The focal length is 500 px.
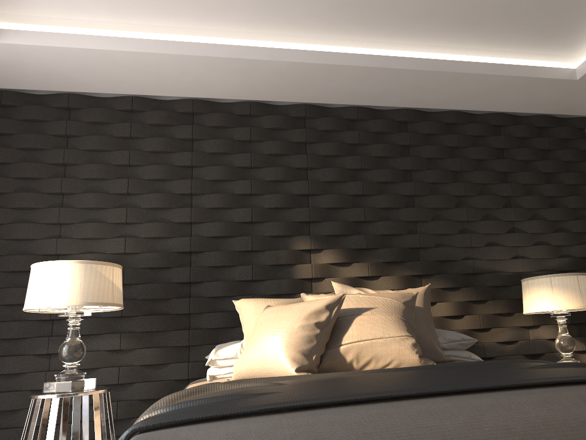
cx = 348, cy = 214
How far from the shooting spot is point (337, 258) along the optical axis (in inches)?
138

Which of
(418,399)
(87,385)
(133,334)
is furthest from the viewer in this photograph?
(133,334)

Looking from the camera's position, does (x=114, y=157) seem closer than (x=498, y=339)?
Yes

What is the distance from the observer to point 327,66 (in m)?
3.26

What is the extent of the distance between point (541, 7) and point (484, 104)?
0.95m

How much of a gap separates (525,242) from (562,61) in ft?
4.50

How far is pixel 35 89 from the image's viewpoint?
3335 mm

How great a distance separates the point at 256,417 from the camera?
4.48 ft

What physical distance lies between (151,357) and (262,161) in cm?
147

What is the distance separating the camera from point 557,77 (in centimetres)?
361

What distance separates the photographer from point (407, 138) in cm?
385

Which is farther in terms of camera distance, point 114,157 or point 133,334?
point 114,157

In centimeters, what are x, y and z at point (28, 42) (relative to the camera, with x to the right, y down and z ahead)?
(-181, -98, 286)

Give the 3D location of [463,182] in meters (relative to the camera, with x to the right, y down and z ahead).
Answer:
(0.90, -0.25, 3.90)

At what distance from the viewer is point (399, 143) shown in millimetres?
3840

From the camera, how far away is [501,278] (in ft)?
12.2

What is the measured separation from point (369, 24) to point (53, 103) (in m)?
2.16

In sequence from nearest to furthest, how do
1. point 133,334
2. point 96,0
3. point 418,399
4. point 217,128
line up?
point 418,399
point 96,0
point 133,334
point 217,128

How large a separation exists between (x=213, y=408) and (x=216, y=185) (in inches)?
88.6

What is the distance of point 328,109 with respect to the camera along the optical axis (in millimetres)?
3806

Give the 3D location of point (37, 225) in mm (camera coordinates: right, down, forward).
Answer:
(-1944, 65, 3148)

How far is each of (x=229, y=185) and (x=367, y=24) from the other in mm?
1404

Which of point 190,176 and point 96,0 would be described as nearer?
point 96,0
